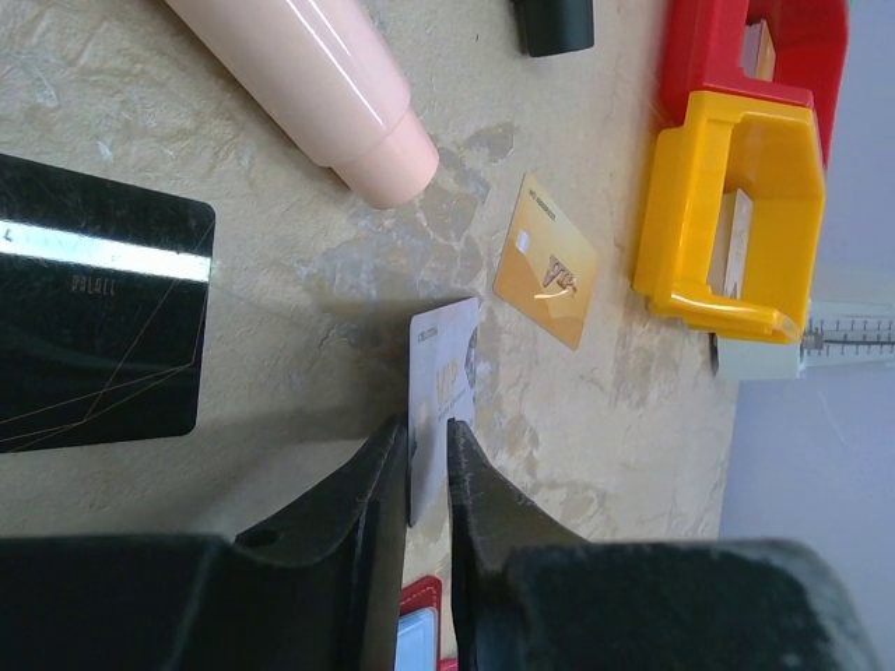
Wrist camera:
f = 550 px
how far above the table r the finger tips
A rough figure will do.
3 cm
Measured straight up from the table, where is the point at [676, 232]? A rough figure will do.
3 cm
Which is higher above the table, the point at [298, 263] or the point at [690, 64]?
the point at [690, 64]
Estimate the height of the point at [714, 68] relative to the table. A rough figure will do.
4 cm
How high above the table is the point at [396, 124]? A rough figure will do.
3 cm
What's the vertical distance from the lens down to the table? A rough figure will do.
12 cm
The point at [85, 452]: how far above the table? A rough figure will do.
0 cm
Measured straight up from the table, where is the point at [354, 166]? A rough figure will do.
2 cm
